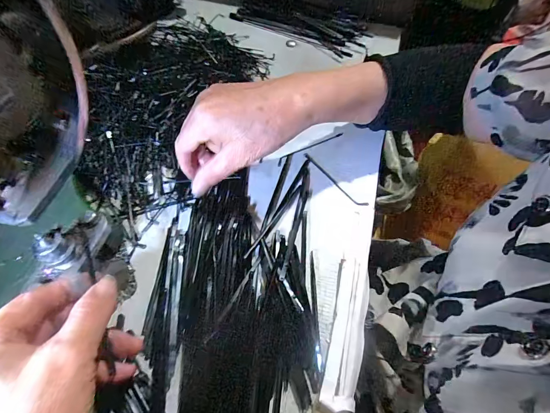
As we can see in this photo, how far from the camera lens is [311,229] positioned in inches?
10.98

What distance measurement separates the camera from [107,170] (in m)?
0.30

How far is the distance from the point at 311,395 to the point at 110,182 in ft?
0.84

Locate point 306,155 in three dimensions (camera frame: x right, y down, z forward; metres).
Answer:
(0.035, -0.056, 0.327)

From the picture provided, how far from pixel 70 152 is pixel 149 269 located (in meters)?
0.11

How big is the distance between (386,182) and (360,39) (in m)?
0.35

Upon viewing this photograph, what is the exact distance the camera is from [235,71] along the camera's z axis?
38.1 cm

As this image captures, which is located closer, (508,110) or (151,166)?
(508,110)

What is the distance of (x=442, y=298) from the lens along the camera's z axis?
0.24 metres

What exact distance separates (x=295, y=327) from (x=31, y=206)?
0.641ft

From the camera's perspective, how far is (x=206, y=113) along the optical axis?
0.23m

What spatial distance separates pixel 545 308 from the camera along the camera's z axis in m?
0.17

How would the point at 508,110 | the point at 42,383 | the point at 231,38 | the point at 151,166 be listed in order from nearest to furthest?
the point at 42,383
the point at 508,110
the point at 151,166
the point at 231,38

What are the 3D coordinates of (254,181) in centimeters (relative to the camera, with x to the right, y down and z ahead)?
(-2.1, -2.5, 30.7)

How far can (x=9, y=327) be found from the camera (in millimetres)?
153

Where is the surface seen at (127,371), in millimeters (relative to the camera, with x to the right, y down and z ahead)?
(-90, 101, 183)

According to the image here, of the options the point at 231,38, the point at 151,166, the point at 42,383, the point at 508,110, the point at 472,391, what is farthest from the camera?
the point at 231,38

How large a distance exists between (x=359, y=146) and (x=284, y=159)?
89mm

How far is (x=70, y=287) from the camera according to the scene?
189 mm

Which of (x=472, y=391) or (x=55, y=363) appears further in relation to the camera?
(x=472, y=391)

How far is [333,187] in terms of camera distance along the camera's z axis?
30.7 centimetres

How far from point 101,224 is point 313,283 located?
17.9cm

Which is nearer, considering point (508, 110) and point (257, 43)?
point (508, 110)
